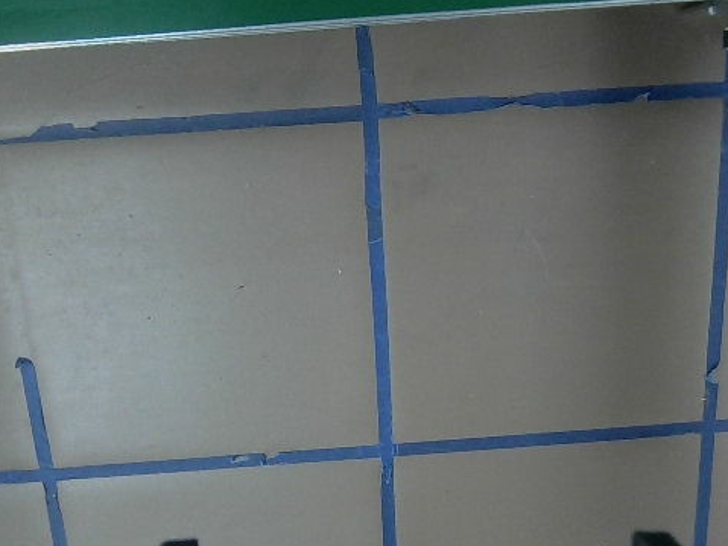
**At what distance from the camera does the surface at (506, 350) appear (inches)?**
19.7 in.

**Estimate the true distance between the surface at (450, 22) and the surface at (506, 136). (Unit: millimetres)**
81 mm.

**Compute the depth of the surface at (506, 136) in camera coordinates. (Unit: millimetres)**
468 mm.

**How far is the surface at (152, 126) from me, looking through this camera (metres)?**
0.457 m.

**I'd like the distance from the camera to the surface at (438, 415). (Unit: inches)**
20.0 in.

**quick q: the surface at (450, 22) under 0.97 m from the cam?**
Yes.

